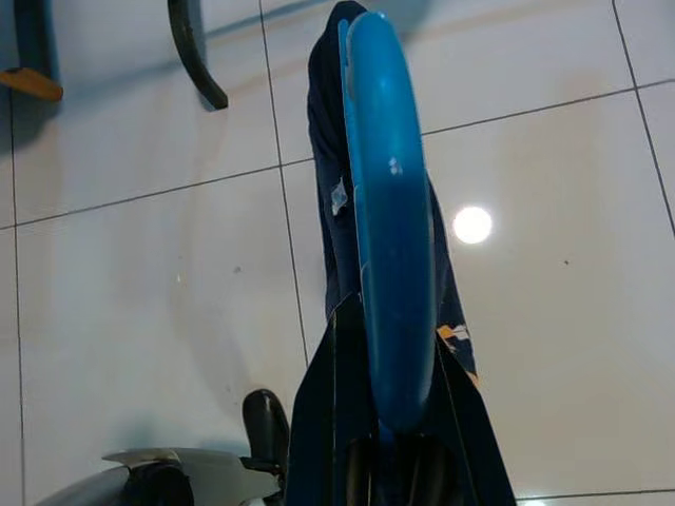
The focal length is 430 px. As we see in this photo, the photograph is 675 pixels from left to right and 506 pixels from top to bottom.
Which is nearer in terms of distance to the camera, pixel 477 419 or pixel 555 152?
pixel 477 419

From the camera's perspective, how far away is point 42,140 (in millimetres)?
877

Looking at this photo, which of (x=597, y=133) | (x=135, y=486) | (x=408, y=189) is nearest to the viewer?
(x=408, y=189)

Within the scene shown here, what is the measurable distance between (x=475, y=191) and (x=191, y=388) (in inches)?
23.09

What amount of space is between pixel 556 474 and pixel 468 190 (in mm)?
447

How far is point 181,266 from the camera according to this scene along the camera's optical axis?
75.3cm

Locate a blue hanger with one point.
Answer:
[382, 233]

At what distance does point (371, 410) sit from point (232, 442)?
0.73 m

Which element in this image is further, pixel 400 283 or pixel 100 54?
pixel 100 54

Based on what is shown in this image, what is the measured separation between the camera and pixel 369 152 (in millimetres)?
64

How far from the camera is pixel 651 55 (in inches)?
25.81

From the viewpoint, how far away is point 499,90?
69.0 centimetres

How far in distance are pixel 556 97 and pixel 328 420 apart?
0.75 meters

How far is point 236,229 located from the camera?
2.442 feet

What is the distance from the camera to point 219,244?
0.75 metres

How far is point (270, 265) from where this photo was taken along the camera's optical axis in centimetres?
72.3

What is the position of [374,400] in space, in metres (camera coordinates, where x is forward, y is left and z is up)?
(0.069, -0.006, -0.025)

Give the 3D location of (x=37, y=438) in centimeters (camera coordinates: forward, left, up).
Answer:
(78.1, 55.9, -36.0)
